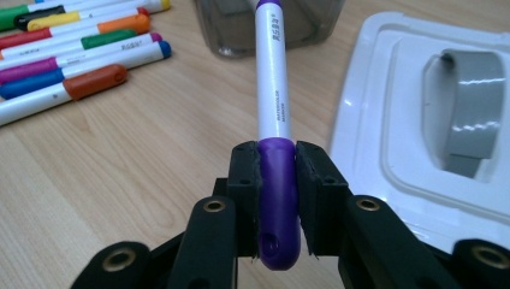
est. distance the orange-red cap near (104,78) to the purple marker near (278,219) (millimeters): 199
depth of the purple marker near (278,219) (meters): 0.09
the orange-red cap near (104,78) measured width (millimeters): 16
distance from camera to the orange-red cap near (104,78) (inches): 8
